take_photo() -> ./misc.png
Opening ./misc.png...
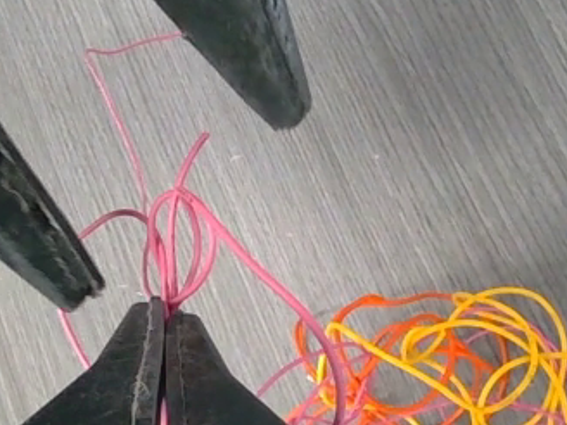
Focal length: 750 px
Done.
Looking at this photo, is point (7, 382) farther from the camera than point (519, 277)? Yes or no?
yes

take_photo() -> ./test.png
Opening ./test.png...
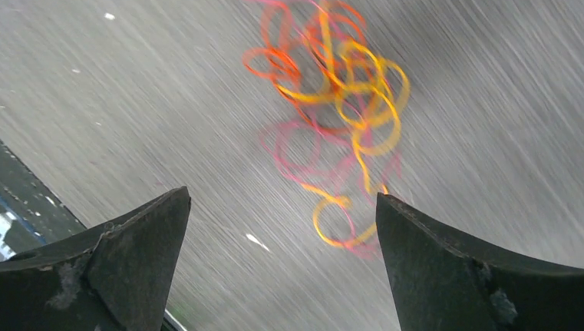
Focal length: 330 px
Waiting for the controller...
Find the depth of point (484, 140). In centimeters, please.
25.0 cm

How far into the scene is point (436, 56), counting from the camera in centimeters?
23.7 cm

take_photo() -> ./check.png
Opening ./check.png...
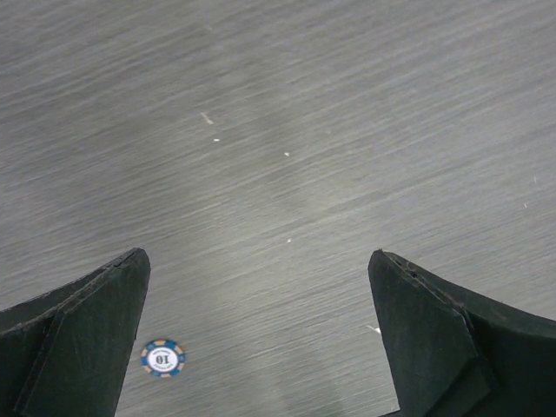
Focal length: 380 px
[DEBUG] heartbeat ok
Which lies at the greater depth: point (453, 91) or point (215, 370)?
point (215, 370)

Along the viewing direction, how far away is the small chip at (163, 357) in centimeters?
34.5 cm

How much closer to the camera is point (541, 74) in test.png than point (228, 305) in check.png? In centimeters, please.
10.6 cm

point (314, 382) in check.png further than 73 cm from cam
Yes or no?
no

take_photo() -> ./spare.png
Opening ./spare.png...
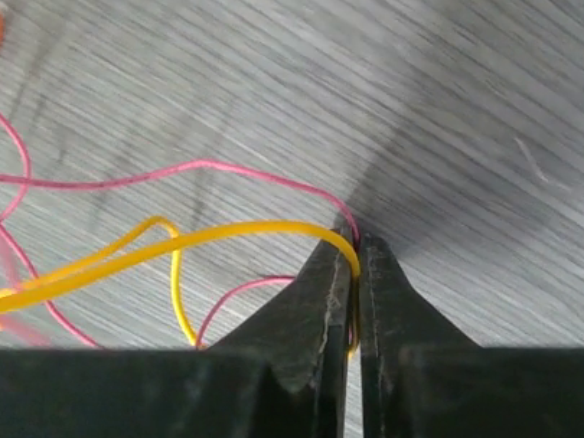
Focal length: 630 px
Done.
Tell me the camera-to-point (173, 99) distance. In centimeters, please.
14.0 cm

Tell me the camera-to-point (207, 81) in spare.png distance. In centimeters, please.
13.5 cm

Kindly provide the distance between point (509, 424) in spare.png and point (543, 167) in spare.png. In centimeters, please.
10.5 cm

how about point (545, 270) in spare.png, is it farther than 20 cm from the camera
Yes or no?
no

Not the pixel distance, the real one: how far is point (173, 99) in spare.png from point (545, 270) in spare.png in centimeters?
9.4 cm

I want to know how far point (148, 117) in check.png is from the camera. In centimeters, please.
28.3 cm

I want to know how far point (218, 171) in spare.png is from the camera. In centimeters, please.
15.0 cm

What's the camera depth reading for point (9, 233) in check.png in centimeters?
30.2 cm

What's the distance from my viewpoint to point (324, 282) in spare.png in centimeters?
10.8 cm

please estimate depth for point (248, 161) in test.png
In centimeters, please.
29.3 cm

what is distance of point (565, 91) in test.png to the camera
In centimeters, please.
23.0 cm

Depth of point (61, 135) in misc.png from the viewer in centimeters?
37.1 cm

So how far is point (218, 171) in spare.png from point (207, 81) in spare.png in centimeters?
2.4 cm

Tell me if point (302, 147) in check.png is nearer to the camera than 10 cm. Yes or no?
no

